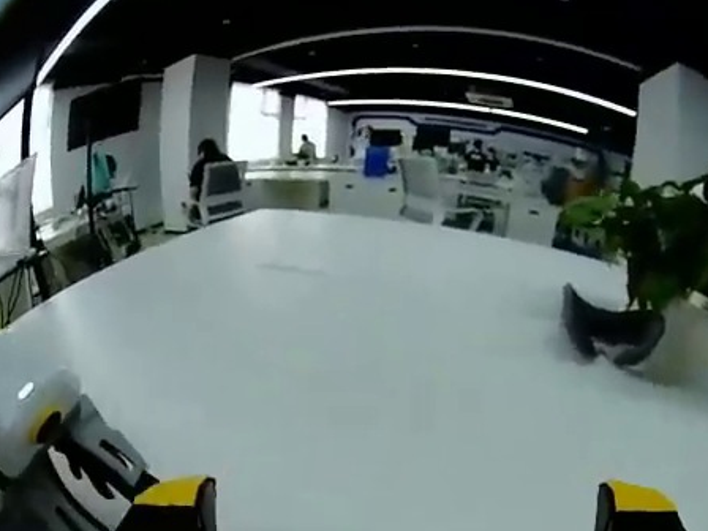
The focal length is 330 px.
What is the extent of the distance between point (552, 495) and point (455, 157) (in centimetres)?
456.6

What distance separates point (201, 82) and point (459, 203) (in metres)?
2.90

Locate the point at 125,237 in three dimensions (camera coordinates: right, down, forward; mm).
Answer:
(-1467, -244, 1774)

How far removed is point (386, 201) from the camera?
2492 millimetres

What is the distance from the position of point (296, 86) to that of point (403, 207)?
394.6 cm

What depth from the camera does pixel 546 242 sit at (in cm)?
217.6

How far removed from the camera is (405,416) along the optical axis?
291mm

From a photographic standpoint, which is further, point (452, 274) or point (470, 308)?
point (452, 274)

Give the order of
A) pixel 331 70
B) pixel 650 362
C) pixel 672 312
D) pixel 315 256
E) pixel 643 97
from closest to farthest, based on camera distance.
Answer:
pixel 672 312 < pixel 650 362 < pixel 315 256 < pixel 643 97 < pixel 331 70

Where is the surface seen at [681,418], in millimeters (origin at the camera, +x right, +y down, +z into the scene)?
(411, 173, 230)

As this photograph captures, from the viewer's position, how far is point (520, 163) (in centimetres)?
403.1

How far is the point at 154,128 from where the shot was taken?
9.751 ft

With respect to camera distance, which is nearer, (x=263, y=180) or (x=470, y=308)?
(x=470, y=308)

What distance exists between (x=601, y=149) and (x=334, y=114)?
419.3 cm

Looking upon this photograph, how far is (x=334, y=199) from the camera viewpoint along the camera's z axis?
8.975ft

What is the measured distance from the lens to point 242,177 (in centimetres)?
246.7

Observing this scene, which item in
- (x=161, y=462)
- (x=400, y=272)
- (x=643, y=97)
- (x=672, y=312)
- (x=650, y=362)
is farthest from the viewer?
(x=643, y=97)

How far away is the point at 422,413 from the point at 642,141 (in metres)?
3.28

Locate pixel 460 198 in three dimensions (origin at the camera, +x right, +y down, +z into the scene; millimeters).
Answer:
(846, -568, 2585)

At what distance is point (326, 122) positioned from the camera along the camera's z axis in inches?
209.12

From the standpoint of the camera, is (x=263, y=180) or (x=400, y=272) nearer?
(x=400, y=272)

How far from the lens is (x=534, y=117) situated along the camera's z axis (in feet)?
13.49
